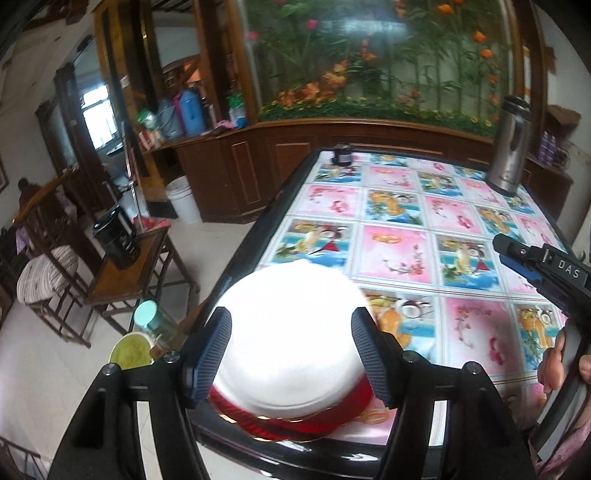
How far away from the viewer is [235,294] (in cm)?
21.8

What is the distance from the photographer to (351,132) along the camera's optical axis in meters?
1.27

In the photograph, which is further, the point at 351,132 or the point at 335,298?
the point at 351,132

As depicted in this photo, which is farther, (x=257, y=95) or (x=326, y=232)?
(x=257, y=95)

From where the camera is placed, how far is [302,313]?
0.649 ft

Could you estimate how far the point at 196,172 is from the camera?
5.157 feet

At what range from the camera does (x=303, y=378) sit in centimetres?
15.3

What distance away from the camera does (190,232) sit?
1.81 metres

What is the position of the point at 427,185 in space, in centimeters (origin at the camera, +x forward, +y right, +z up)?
(53.7, 35.3, 14.8)

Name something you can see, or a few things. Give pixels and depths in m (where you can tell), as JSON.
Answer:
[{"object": "upturned white bowl", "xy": [290, 334]}, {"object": "red plate", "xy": [264, 425], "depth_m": 0.171}, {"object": "counter", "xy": [407, 206], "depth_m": 0.471}]

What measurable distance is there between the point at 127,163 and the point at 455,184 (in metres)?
2.25

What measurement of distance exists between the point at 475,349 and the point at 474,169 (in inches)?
26.65

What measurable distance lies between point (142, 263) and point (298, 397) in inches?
37.58

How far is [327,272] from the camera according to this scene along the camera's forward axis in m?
0.21

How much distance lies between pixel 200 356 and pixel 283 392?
0.10m

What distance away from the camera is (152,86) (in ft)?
4.75

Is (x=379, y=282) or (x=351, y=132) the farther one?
(x=351, y=132)

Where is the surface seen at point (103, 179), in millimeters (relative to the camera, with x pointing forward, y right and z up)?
(2443, -2783, 921)
